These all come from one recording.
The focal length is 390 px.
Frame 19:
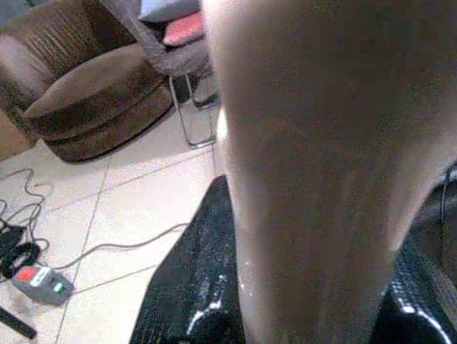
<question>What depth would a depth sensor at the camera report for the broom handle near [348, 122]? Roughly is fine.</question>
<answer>5 cm</answer>
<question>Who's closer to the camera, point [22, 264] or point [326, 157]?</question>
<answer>point [326, 157]</answer>
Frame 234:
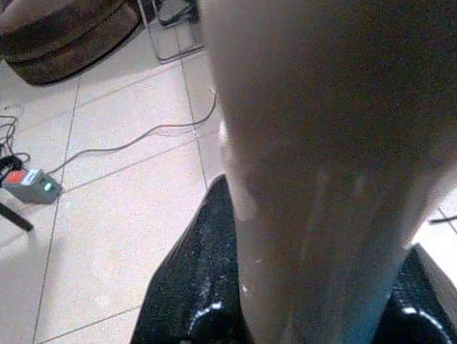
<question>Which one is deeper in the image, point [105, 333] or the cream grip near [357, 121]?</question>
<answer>point [105, 333]</answer>
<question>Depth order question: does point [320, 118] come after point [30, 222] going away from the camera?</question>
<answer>no</answer>
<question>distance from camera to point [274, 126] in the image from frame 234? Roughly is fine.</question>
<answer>6 cm</answer>
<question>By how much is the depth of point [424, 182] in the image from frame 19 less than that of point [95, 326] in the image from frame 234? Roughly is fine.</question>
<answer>94 cm</answer>
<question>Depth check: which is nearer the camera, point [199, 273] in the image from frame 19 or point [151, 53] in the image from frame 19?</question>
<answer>point [199, 273] in the image from frame 19</answer>
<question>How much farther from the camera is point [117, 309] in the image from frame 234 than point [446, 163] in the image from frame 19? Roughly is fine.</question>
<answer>95 cm</answer>
